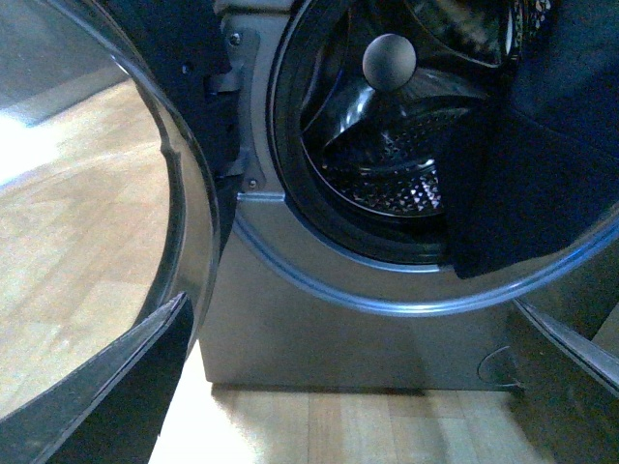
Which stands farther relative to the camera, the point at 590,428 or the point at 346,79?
the point at 346,79

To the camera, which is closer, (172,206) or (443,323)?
(172,206)

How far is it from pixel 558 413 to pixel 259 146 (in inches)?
15.16

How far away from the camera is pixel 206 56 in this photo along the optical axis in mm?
321

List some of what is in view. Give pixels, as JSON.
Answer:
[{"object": "machine", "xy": [319, 330]}, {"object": "clothes", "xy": [542, 174]}]

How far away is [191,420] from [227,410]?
0.195 feet

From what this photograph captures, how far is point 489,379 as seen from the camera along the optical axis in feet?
2.19

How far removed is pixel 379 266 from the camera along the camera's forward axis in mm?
530

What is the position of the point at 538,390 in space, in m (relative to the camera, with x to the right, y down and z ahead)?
(0.052, 0.035, 0.087)

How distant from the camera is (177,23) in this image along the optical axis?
0.28 metres

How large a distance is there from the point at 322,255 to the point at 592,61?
34.1 centimetres

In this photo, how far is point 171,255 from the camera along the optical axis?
0.34 m

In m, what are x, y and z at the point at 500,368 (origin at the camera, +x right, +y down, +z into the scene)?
(0.323, 0.222, 0.648)

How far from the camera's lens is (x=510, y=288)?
537 mm

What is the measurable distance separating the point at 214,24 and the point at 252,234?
24.3 centimetres

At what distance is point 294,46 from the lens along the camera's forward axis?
1.198 ft

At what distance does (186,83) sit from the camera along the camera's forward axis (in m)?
0.30

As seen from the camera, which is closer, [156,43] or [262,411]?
[156,43]
